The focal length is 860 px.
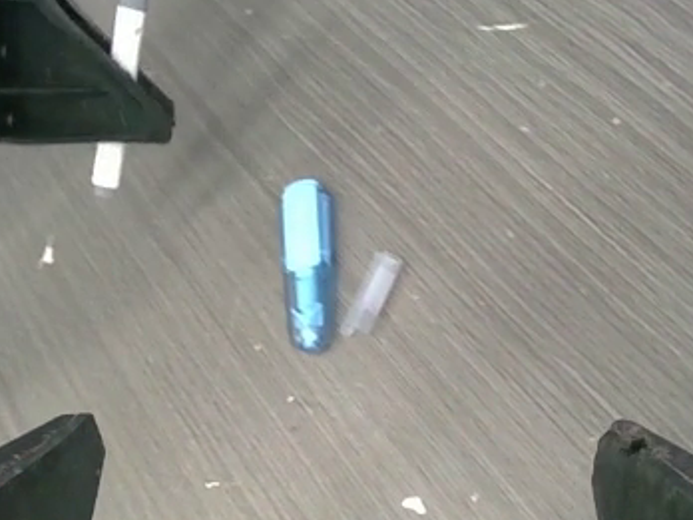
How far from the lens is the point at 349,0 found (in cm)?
49.3

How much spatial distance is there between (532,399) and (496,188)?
0.10m

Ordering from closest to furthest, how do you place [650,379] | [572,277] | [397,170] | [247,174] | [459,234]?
[650,379]
[572,277]
[459,234]
[397,170]
[247,174]

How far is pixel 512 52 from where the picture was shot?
437 millimetres

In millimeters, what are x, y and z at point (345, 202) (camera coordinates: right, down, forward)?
(0, -29, 446)

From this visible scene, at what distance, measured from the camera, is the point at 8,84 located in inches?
15.00

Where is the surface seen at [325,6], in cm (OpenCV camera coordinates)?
(-1.2, -14.2, 49.8)

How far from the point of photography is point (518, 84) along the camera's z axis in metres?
0.43

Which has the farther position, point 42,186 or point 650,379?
point 42,186

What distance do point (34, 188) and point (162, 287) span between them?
0.437ft

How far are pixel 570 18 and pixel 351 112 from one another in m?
0.12

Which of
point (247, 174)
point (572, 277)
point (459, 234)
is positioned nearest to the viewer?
point (572, 277)

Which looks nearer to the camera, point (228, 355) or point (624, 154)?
point (624, 154)

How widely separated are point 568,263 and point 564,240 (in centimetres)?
1.2

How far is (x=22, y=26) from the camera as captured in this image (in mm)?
376

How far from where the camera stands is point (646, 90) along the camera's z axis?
399mm

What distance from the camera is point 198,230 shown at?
480 millimetres

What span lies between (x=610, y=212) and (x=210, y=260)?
210mm

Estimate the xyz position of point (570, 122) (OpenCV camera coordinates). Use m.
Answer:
(0.105, -0.064, 0.409)

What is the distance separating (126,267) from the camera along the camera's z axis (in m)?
0.49

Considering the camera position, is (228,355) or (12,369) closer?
(228,355)

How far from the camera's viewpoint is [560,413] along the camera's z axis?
0.36 metres
